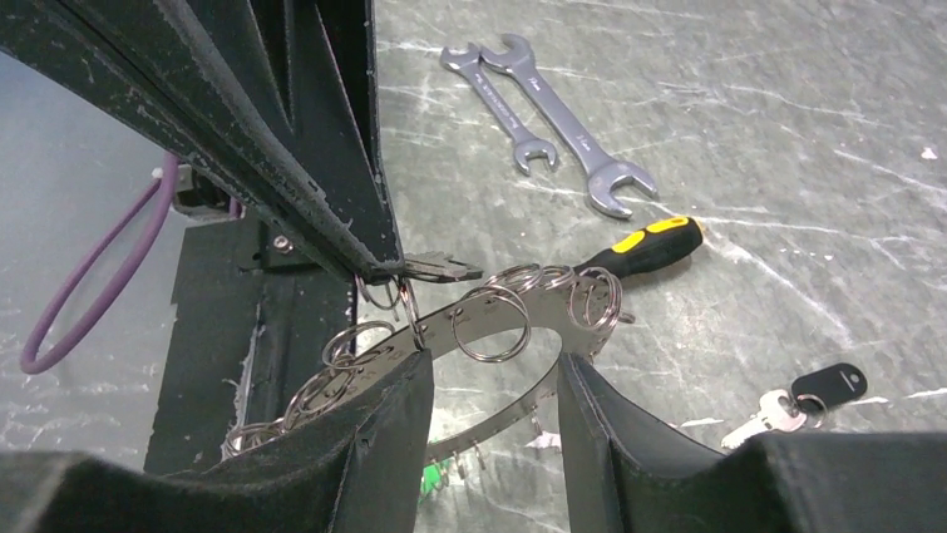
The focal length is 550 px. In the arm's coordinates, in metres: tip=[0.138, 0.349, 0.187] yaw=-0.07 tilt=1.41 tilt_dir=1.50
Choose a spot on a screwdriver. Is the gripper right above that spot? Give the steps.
Screwdriver: at (664, 243)
Where the gripper would land: (522, 498)
Error right in the picture ≈ 0.093 m
Error up in the picture ≈ 0.149 m
Picture right, in the arm's axes = (cos(yaw), sin(yaw)) = (cos(-0.07), sin(-0.07)) = (0.998, -0.070)
Picture up, in the arm's axes = (-sin(yaw), cos(yaw)) = (0.070, 0.998)
Move = error right × picture right + error up × picture up = 0.093 × (0.998, -0.070) + 0.149 × (0.070, 0.998) = (0.103, 0.142) m
Goal = tip + move = (0.138, 0.349) + (0.103, 0.142) = (0.241, 0.491) m
Distance to move = √(0.103² + 0.142²) = 0.175 m
Lined up (within 0.02 m)? 0.175 ≥ 0.02, so no
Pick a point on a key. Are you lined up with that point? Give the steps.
Key: at (778, 416)
Where the gripper would land: (522, 498)
Error right in the picture ≈ 0.150 m
Error up in the picture ≈ 0.044 m
Picture right, in the arm's axes = (cos(yaw), sin(yaw)) = (cos(-0.07), sin(-0.07)) = (0.998, -0.070)
Picture up, in the arm's axes = (-sin(yaw), cos(yaw)) = (0.070, 0.998)
Move = error right × picture right + error up × picture up = 0.150 × (0.998, -0.070) + 0.044 × (0.070, 0.998) = (0.153, 0.033) m
Goal = tip + move = (0.138, 0.349) + (0.153, 0.033) = (0.291, 0.382) m
Distance to move = √(0.153² + 0.033²) = 0.157 m
Lined up (within 0.02 m)? 0.157 ≥ 0.02, so no
